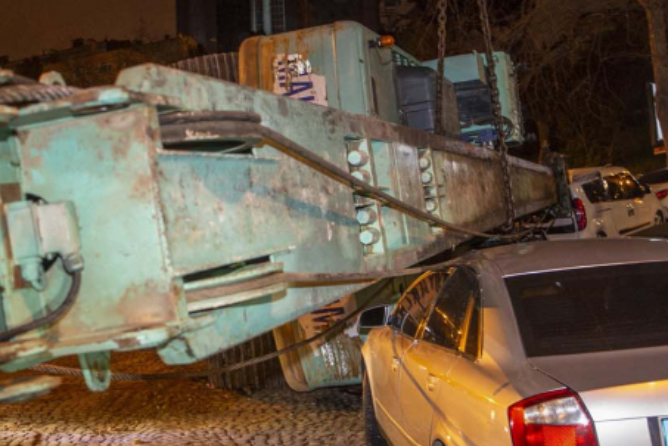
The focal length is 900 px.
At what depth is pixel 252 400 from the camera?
807 cm

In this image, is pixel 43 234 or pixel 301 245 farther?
pixel 301 245

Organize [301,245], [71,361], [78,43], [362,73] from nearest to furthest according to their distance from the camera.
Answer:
[301,245] → [362,73] → [71,361] → [78,43]

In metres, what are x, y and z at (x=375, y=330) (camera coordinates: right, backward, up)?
(0.27, -5.86, -0.68)

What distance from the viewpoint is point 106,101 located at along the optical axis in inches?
110

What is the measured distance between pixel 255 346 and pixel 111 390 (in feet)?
5.96

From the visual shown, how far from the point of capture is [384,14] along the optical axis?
22.6 m

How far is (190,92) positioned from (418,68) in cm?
529

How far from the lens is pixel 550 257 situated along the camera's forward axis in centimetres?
439

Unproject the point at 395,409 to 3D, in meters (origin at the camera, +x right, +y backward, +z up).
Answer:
(0.35, -5.05, -1.03)

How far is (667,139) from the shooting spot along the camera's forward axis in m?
18.4

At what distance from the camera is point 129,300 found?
2.90 metres

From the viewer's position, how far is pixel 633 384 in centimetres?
326

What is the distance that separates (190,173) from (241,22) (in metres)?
19.8

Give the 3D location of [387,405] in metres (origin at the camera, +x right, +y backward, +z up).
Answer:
(0.32, -5.32, -1.06)

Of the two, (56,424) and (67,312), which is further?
(56,424)

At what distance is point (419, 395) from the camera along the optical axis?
4492 mm

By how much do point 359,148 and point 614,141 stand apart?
34.3 meters

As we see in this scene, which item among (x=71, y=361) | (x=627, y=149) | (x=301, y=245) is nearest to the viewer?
(x=301, y=245)

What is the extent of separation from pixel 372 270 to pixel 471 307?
537mm

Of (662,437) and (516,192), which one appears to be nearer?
(662,437)

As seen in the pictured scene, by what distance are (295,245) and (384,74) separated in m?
4.39

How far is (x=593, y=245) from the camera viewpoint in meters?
4.52
